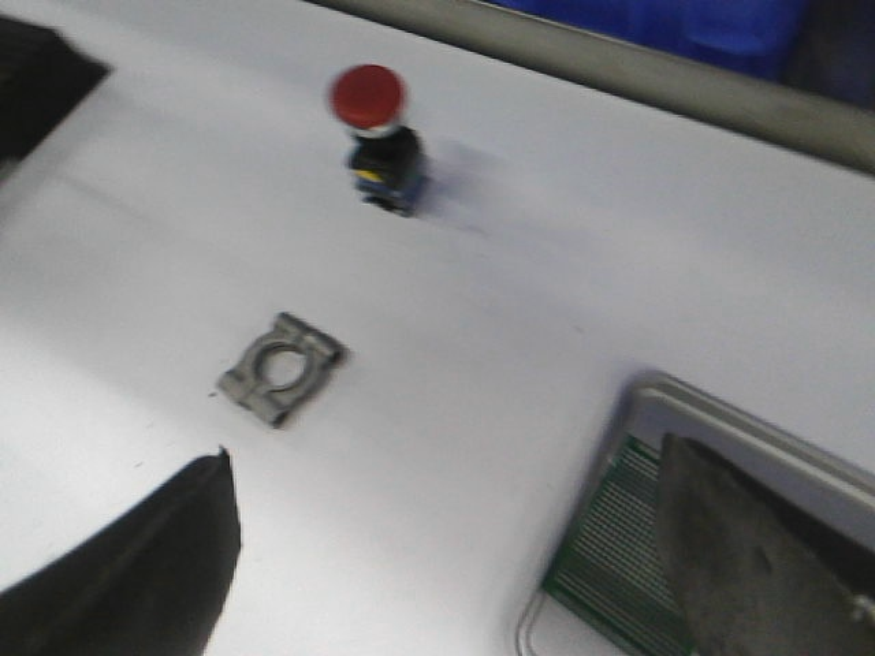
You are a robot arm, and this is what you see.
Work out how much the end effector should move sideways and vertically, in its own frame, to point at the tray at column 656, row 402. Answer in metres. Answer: right 0.101 meters, then down 0.081 meters
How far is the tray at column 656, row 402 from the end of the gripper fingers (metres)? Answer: 0.228 meters
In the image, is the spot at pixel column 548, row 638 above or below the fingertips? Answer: below
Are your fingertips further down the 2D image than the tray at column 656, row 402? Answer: yes
